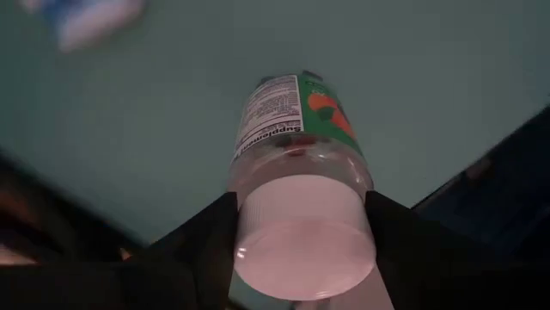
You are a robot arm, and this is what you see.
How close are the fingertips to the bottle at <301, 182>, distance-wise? About 2.1 centimeters straight-line.
